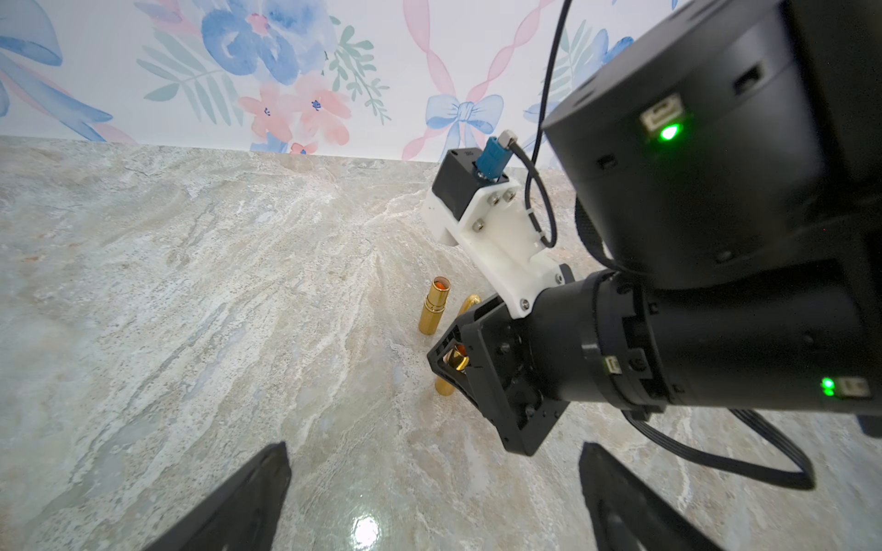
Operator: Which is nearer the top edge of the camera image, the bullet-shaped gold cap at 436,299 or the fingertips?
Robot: the bullet-shaped gold cap at 436,299
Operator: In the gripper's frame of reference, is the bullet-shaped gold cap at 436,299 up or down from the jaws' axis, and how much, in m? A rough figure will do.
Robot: down by 0.05
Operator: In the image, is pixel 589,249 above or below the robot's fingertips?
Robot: above
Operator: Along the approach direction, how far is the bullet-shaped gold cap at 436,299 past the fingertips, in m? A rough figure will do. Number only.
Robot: 0.17
